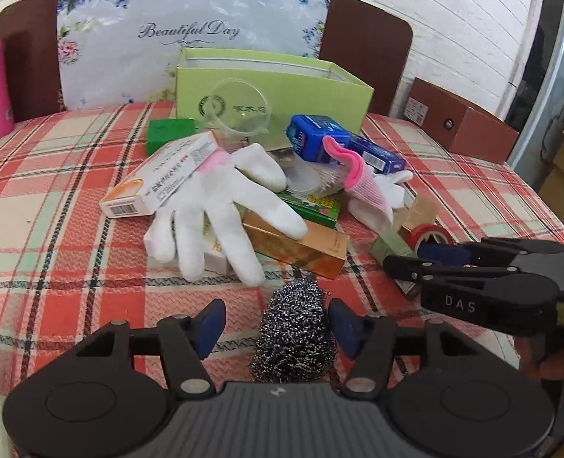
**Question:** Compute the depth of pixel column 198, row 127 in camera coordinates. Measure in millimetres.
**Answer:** about 347mm

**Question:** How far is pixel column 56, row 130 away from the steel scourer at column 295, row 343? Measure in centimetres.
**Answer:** about 44.4cm

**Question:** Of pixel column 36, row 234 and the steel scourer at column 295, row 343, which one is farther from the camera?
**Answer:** pixel column 36, row 234

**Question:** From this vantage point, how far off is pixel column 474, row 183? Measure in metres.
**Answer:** about 0.433m

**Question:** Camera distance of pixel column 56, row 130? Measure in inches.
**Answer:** about 12.1in

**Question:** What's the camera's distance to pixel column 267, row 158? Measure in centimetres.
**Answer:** about 23.5cm

